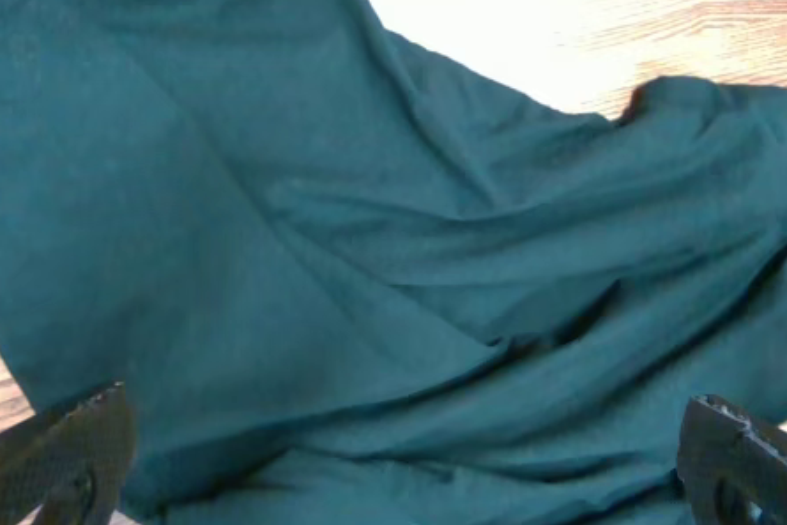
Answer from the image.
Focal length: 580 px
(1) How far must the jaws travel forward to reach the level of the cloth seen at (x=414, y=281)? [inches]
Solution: Approximately 8.8in.
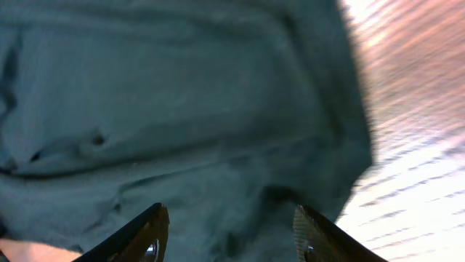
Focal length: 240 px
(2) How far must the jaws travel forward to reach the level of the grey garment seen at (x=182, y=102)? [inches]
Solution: Approximately 4.1in.
